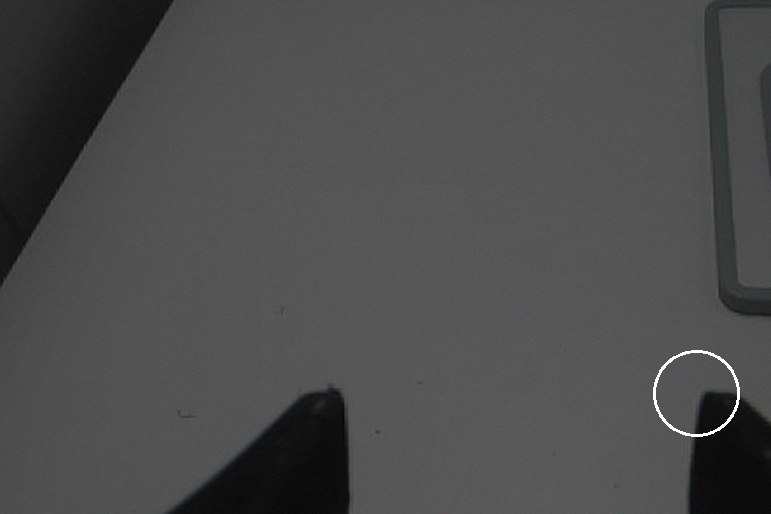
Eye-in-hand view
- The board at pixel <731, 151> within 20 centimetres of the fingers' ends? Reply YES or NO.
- NO
